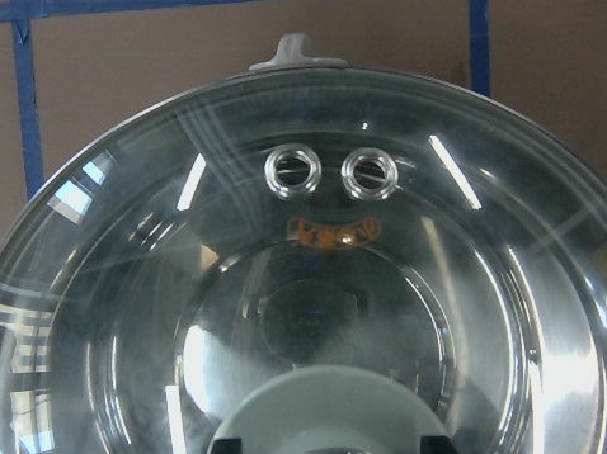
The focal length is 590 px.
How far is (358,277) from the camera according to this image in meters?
0.252

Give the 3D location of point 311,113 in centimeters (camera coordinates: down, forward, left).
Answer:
(-3.8, 19.6, -0.3)

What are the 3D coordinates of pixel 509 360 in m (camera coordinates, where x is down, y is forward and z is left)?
(0.053, 0.234, -0.082)

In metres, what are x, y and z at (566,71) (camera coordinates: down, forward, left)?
(-0.081, 0.312, -0.138)

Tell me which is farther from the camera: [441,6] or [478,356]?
[441,6]

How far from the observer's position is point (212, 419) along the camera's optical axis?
0.809 feet

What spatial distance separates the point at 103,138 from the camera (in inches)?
7.15

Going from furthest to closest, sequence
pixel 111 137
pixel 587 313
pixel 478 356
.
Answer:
pixel 478 356 > pixel 587 313 > pixel 111 137

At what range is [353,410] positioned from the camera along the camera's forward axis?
15.3 cm

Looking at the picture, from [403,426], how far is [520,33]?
0.778 ft

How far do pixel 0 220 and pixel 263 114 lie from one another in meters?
0.198

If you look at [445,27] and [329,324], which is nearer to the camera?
[329,324]

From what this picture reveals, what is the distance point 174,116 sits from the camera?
186 millimetres

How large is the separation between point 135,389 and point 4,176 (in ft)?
0.513

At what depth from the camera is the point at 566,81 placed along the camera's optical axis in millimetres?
313

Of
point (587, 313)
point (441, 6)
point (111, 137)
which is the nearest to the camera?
point (111, 137)

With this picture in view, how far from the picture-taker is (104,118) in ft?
1.031

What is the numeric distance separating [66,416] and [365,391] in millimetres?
120

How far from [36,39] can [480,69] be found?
0.236 metres

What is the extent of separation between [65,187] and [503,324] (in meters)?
0.170

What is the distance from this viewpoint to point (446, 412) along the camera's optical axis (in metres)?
0.252

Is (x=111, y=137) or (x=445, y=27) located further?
(x=445, y=27)

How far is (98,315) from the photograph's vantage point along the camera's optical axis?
218 millimetres
